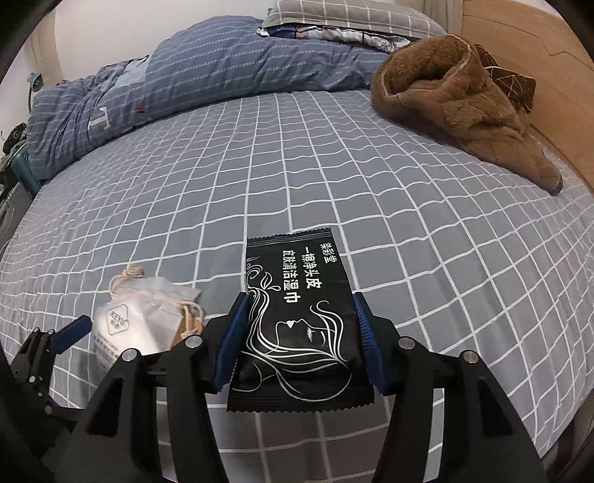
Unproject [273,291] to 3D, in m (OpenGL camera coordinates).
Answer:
(-0.015, -0.025, -0.113)

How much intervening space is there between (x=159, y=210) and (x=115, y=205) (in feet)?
0.442

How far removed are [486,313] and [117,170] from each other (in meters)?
0.694

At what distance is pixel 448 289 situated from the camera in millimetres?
176

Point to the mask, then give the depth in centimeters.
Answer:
[145,327], 13.7 centimeters

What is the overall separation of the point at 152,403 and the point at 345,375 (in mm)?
75

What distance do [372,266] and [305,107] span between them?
44.5cm

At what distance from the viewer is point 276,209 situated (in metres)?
0.250

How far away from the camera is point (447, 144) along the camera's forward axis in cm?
34.4

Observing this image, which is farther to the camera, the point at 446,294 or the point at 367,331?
the point at 446,294

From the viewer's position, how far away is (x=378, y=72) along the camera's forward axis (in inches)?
15.39

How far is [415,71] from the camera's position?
322 millimetres

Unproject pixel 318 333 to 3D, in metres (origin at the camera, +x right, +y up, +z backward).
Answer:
(0.007, -0.039, -0.093)

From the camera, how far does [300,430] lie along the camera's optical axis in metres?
0.119

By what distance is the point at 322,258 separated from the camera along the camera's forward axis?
134mm

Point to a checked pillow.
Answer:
[353,18]

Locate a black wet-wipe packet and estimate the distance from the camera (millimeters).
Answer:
(297, 316), 100 millimeters

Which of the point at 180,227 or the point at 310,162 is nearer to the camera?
the point at 180,227

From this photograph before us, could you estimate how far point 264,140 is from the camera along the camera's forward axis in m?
0.378

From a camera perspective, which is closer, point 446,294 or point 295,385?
point 295,385
